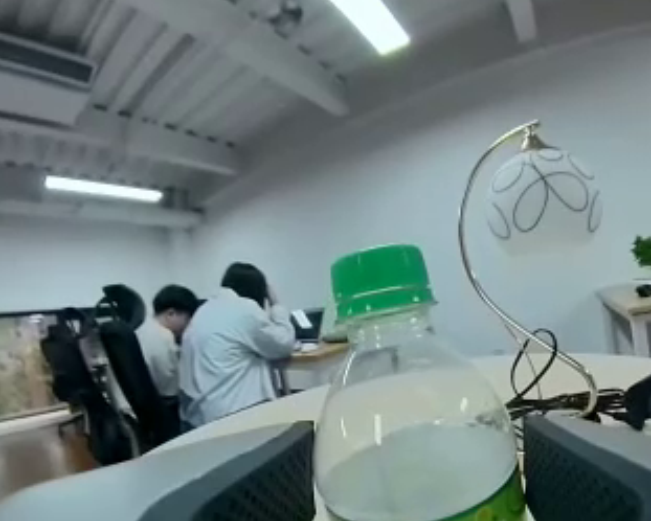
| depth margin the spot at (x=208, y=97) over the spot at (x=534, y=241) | 260 cm |
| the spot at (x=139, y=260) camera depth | 443 cm |
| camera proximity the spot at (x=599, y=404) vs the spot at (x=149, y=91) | The spot at (x=599, y=404) |
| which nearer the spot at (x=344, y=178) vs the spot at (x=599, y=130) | The spot at (x=599, y=130) |
